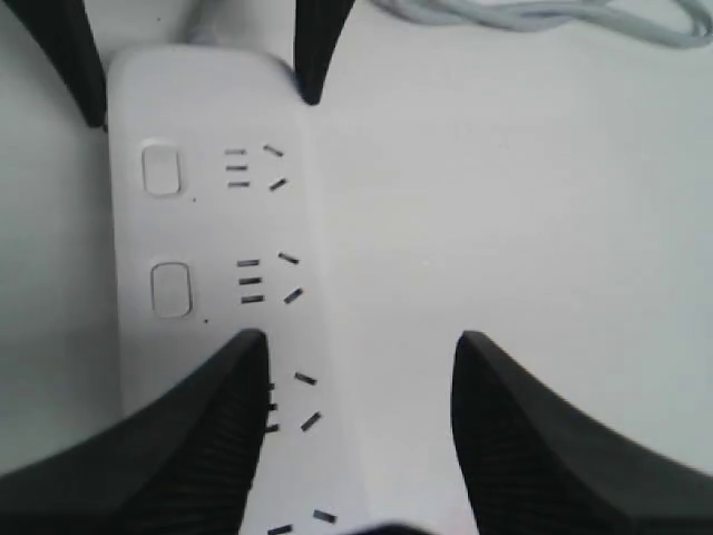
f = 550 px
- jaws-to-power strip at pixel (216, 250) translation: Left 4.8cm, up 0.7cm and forward 7.4cm
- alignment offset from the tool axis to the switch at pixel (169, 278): Left 6.1cm and up 0.1cm
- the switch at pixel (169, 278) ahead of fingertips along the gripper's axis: 6.4cm
